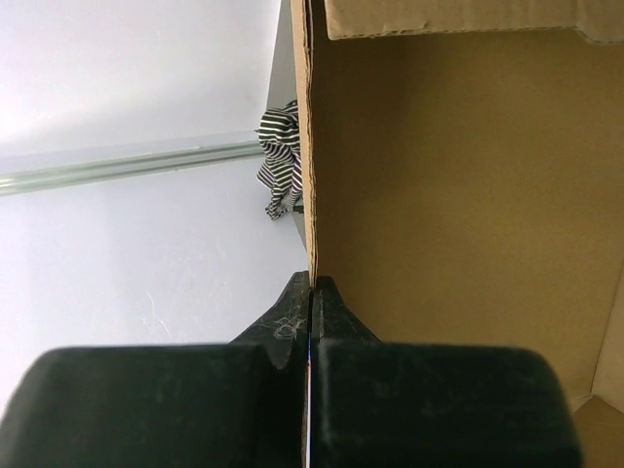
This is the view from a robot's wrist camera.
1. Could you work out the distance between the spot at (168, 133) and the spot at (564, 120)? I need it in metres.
0.759 m
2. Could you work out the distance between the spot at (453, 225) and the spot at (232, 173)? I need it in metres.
0.734 m
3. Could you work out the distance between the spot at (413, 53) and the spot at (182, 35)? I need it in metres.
0.577 m
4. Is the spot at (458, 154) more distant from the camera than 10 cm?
yes
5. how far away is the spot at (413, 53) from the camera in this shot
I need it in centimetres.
16.6 cm
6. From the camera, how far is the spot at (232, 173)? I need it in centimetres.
86.7 cm
